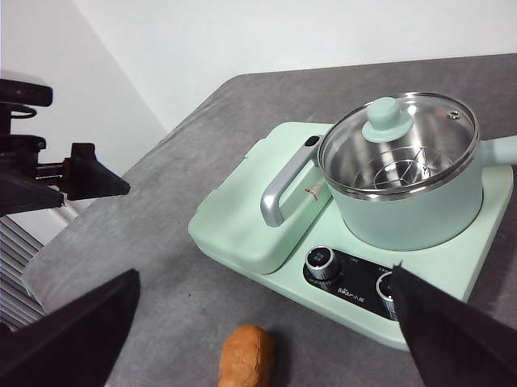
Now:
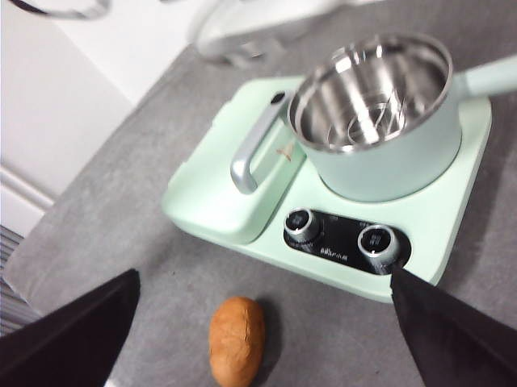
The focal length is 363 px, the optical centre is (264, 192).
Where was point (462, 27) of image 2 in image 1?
[491, 95]
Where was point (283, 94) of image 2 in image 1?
[317, 138]
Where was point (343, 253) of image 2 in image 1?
[360, 295]
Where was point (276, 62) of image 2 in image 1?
[310, 107]
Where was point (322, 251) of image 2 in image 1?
[340, 290]
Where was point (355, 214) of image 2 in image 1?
[375, 259]
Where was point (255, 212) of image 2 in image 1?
[278, 245]
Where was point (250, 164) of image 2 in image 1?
[279, 199]
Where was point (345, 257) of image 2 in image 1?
[362, 299]
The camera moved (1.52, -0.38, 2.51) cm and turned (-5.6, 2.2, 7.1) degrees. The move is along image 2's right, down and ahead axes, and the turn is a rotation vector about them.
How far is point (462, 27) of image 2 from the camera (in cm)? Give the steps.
Same point in image 1: (491, 95)
Lens distortion: small
Without the rotation = (491, 95) rotated by (5.6, -2.2, -7.1) degrees = (464, 31)
Parallax in y = 31 − 27 = 4 px, too small to triangulate
Depth by eye ≈ 54.7 cm
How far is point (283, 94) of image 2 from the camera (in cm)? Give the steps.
Same point in image 1: (317, 138)
Lens distortion: small
Without the rotation = (317, 138) rotated by (5.6, -2.2, -7.1) degrees = (294, 96)
Parallax in x = 294 − 283 = 11 px
Pixels from centre = 294 − 264 = 30 px
Depth = (focal length × move right − pixels from centre × move ahead) / parallax = (363 × 1.52 − 30 × 2.51) / 11 = (551.76 − 75.3) / 11 = 476.46 / 11 = 43.3 cm
